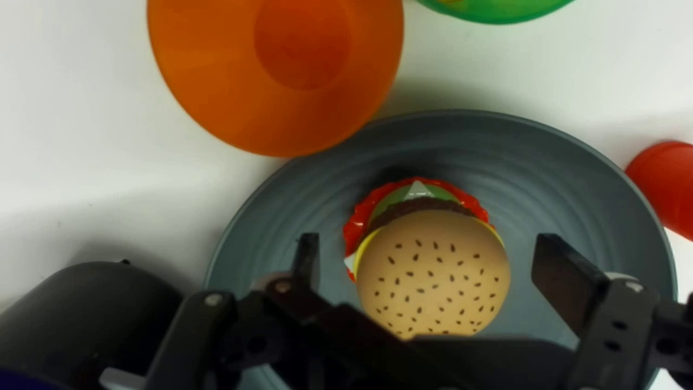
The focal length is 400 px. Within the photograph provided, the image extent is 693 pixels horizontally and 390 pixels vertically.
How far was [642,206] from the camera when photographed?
18.7 cm

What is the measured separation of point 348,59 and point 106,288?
0.169 metres

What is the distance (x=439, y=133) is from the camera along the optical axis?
0.624 ft

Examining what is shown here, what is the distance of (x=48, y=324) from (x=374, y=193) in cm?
15.9

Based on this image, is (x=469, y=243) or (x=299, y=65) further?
(x=299, y=65)

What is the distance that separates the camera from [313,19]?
19.0cm

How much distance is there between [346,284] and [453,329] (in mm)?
83

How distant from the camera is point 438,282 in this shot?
162 millimetres

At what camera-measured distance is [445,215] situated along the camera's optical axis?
6.61 inches

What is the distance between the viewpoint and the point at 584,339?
0.286 feet

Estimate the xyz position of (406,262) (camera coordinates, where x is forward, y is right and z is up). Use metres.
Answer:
(0.163, 0.024, -0.027)

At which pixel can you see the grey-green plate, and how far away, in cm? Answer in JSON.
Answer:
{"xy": [562, 179], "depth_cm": 20.3}

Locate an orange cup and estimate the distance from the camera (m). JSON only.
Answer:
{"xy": [216, 98], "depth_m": 0.146}

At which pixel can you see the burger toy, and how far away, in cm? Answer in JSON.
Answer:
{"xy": [433, 276], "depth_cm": 16.1}

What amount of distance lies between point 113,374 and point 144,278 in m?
0.063

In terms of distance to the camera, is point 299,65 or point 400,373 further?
point 299,65

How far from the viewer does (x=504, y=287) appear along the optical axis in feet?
0.564

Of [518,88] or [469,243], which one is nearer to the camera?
[469,243]

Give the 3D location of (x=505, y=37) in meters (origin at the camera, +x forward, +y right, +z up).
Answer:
(0.195, 0.077, 0.078)

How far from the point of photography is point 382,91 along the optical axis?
0.128 m
